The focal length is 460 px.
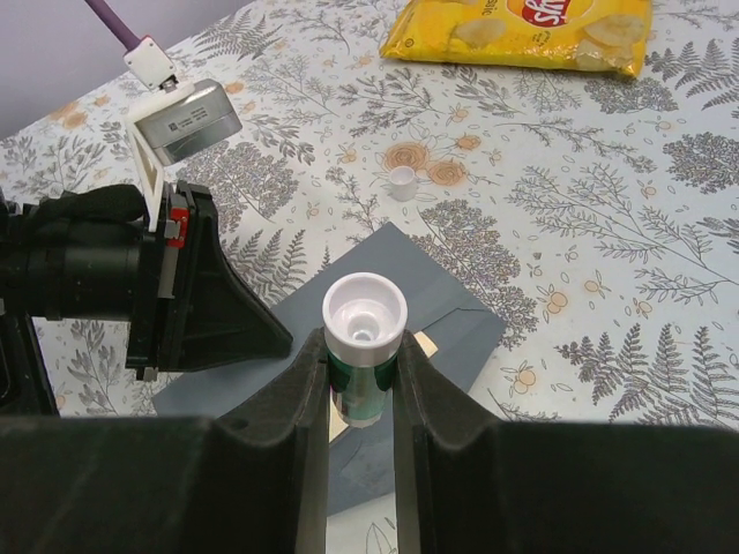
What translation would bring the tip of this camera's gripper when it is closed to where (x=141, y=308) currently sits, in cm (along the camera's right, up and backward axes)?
(-11.4, 0.6, -7.8)

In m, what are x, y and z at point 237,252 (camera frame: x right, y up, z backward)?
(-0.109, 0.025, -0.374)

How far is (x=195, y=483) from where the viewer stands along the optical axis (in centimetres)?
3.3

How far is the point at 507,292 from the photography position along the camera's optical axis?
312 mm

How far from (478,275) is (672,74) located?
0.265 meters

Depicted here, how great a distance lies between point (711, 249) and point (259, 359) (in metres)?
0.317

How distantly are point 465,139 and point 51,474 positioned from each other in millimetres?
403

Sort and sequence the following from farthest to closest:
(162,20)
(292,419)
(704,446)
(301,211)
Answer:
(162,20)
(301,211)
(292,419)
(704,446)

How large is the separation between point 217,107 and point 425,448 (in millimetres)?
189

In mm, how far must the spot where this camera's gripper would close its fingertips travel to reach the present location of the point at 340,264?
203

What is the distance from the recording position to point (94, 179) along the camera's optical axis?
460 mm

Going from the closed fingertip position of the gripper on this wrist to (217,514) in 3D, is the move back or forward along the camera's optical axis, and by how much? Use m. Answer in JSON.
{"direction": "back", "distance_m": 0.111}

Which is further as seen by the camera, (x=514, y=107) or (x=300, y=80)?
(x=300, y=80)

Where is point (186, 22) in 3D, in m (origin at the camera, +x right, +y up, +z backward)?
(-0.247, 0.349, -0.604)

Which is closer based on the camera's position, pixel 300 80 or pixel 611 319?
pixel 611 319

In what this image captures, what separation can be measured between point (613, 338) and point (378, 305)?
233 mm

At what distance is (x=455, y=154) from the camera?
0.388 m

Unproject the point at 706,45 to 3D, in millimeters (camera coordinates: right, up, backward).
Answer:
(301, 212, -402)

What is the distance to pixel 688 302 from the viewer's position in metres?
0.285

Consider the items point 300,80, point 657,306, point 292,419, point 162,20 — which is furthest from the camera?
point 162,20

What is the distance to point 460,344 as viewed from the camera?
0.977 feet

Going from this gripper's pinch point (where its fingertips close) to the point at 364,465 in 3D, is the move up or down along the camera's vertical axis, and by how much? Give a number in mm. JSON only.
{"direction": "down", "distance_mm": 90}

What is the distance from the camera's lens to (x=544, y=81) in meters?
0.414

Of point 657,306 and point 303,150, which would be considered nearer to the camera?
point 657,306

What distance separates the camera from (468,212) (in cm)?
35.3

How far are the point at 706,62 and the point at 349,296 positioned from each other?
1.491 feet

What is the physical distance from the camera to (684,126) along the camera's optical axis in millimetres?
359
